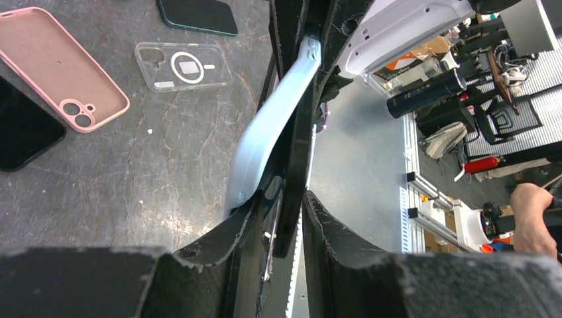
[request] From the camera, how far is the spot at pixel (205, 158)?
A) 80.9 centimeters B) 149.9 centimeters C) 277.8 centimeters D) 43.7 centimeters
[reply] D
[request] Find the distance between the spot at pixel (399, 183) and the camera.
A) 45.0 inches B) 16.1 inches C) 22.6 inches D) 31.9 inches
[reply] D
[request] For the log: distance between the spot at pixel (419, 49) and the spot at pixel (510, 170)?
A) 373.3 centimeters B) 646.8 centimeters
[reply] A
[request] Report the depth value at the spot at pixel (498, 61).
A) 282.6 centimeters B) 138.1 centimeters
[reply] A
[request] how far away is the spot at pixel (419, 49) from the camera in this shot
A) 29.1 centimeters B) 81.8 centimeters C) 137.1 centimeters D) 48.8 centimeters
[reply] B
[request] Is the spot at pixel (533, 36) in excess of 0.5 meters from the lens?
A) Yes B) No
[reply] A
